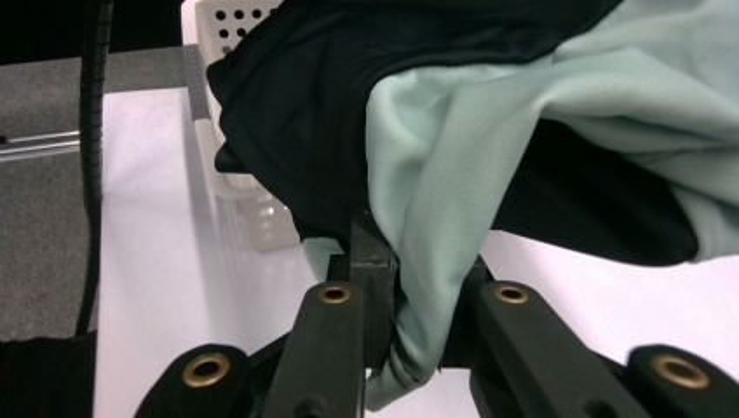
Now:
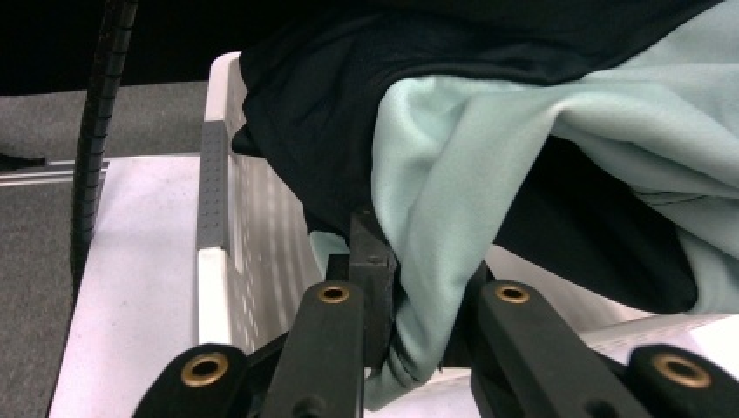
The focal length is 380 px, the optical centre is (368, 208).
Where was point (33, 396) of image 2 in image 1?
hidden
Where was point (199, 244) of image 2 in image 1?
[194, 118]
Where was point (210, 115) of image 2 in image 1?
[187, 42]
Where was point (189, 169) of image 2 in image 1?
[169, 98]
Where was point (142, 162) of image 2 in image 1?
[129, 95]
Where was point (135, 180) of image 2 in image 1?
[127, 108]
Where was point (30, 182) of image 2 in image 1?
out of view
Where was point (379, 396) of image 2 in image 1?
on the gripper
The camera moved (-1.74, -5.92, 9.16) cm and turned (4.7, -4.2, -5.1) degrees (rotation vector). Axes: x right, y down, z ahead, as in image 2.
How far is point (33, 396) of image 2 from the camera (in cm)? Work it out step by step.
Match in image 1: hidden, so can't triangulate
Depth ≈ 72.0 cm
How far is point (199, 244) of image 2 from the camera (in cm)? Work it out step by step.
Match in image 1: (194, 118)
Lens distortion: small
Without the rotation = (194, 118) rotated by (-4.7, 4.2, 5.1) degrees = (236, 139)
Shift in y = 139 - 244 = -105 px
Pixels from centre = 139 - 208 = -69 px
Depth = (focal length · move down - pixels from centre · move ahead) / shift = (380 · (-5.92) - (-69) · 9.16) / (-105) = (-2249.6 - (-632.04)) / (-105) = -1617.56 / (-105) = 15.4 cm
